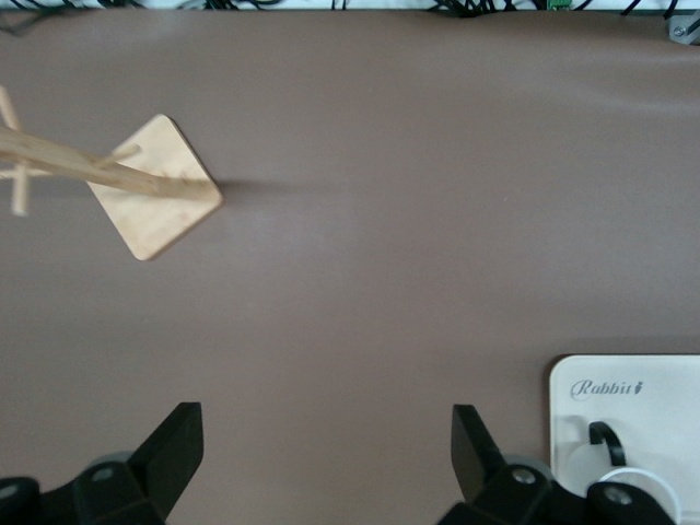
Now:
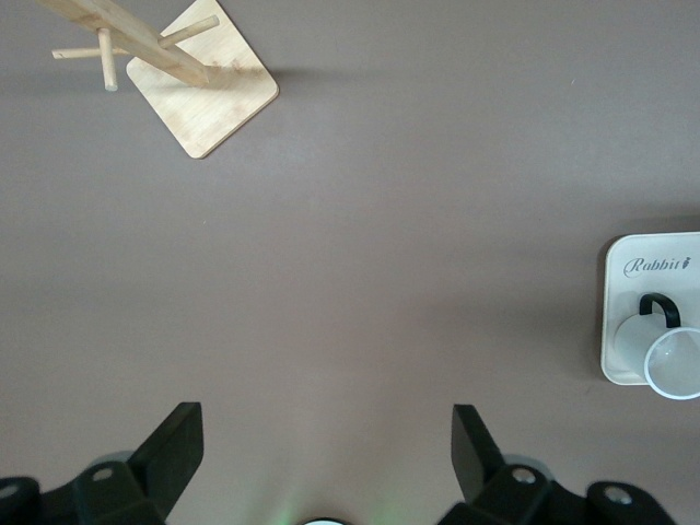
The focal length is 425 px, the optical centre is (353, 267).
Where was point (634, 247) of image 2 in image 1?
[581, 368]
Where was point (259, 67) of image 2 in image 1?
[205, 179]
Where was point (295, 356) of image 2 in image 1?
[226, 465]
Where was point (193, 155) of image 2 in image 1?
[138, 257]
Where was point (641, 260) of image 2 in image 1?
[589, 383]
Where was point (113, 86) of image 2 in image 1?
[22, 212]
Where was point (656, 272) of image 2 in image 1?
[606, 396]
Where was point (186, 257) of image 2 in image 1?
[125, 355]
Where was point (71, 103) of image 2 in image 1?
[35, 205]
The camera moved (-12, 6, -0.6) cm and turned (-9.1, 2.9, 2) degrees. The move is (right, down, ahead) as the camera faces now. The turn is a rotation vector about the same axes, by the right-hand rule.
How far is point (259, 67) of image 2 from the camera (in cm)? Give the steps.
Same point in image 1: (205, 179)
Lens distortion: small
Corrected for the turn = (205, 179) rotated by (9.1, -2.9, -2) degrees = (168, 109)
Shift in x = 168 - 259 = -91 px
Pixels from centre = 168 - 353 = -185 px
Depth = (focal length × move right - pixels from centre × move ahead) / shift = (425 × (-12) - (-185) × (-0.6)) / (-91) = (-5100 - 111) / (-91) = -5211 / (-91) = 57.3 cm
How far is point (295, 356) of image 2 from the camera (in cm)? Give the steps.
Same point in image 1: (226, 465)
Lens distortion: small
Corrected for the turn = (226, 465) rotated by (9.1, -2.9, -2) degrees = (216, 395)
Shift in x = 216 - 295 = -79 px
Pixels from centre = 216 - 353 = -137 px
Depth = (focal length × move right - pixels from centre × move ahead) / shift = (425 × (-12) - (-137) × (-0.6)) / (-79) = (-5100 - 82.2) / (-79) = -5182.2 / (-79) = 65.6 cm
